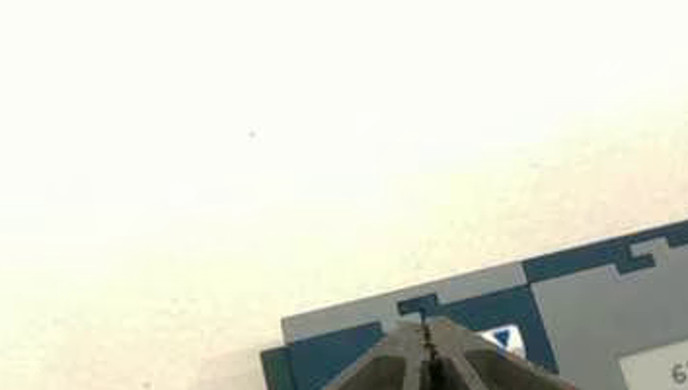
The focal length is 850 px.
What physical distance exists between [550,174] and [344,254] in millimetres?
120

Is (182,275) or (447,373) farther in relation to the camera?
(182,275)

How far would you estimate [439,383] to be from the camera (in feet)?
0.389

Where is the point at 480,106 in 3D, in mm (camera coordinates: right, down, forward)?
(76, -49, 466)

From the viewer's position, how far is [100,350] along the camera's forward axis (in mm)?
412

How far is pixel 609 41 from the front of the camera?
0.483m

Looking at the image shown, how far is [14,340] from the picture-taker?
0.413 metres

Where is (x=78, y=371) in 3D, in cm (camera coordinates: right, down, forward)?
(-12.7, 8.5, 40.8)

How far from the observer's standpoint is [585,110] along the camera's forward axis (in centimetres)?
46.6

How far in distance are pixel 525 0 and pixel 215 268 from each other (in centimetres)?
23.6

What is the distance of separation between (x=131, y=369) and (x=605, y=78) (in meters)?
0.298

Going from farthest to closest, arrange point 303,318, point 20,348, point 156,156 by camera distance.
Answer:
point 156,156, point 20,348, point 303,318

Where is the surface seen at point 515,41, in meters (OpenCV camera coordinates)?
(0.098, -0.087, 0.482)

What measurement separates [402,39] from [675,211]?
0.177m

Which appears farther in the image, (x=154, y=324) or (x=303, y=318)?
(x=154, y=324)

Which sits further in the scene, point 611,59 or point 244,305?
point 611,59

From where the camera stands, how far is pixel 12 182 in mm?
443

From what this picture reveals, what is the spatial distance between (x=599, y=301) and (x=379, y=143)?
16.3cm

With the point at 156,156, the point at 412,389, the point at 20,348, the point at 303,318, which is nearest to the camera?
the point at 412,389

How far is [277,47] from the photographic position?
47.7cm

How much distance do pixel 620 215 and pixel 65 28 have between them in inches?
12.66

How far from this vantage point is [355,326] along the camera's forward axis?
1.077 feet

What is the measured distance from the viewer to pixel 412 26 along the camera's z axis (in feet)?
1.588
